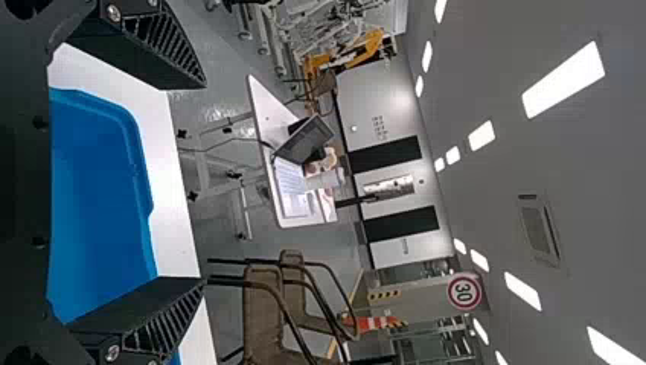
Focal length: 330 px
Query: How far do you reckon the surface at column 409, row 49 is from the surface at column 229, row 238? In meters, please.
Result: 7.533 m
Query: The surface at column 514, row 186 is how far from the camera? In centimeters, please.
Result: 442.0 cm
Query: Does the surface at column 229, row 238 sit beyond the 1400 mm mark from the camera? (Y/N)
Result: Y
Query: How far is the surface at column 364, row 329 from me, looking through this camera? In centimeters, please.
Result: 454.7 cm
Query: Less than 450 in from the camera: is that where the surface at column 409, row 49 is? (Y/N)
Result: Y
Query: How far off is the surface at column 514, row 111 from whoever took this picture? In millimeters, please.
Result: 3922 mm
